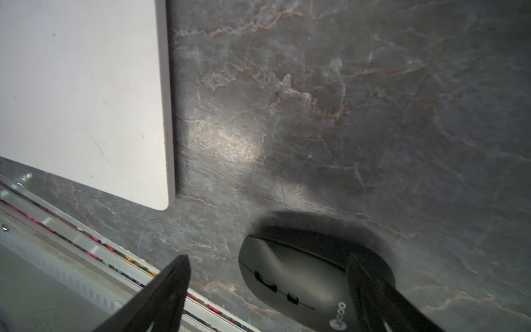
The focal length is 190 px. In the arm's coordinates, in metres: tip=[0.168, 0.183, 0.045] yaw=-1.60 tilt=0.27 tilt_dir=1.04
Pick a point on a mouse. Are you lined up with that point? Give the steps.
Mouse: at (292, 262)
Where the gripper would land: (280, 221)
Gap right in the image ≈ 0.011 m
Gap up in the image ≈ -0.015 m
Image right, in the arm's axes = (cos(yaw), sin(yaw)) = (cos(-1.60), sin(-1.60)) = (-0.029, -1.000)
Image up, in the arm's axes = (-sin(yaw), cos(yaw)) = (1.000, -0.029)
Move = gap right · image right + gap up · image up = 0.011 · (-0.029, -1.000) + (-0.015) · (1.000, -0.029) = (-0.015, -0.011) m
Target = tip + move = (0.168, 0.183) + (-0.015, -0.011) = (0.153, 0.172) m
Distance to move = √((-0.015)² + (-0.011)²) = 0.019 m
Lined up (within 0.02 m)? 0.019 < 0.02, so yes
